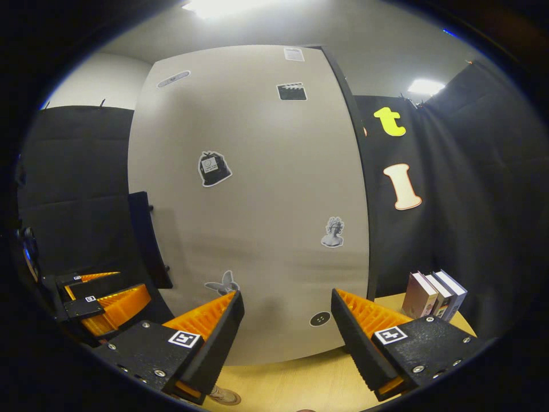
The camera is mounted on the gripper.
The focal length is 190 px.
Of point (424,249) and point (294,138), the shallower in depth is point (294,138).
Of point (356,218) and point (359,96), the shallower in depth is point (356,218).
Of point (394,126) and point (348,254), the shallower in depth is point (348,254).
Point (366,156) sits 0.257 metres from the camera.
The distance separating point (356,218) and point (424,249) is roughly 0.805 metres.
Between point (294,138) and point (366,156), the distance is 0.121 metres.
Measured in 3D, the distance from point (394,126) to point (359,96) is 0.404 metres.
